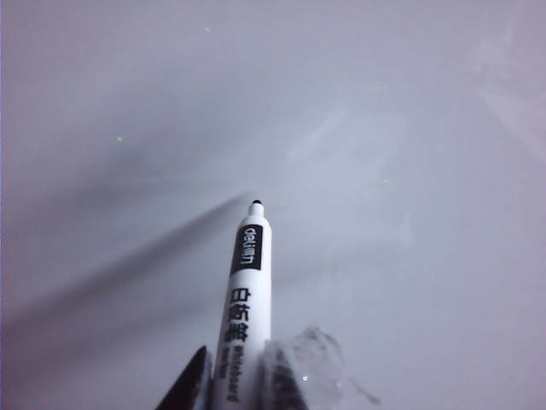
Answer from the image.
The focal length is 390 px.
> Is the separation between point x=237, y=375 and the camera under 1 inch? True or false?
False.
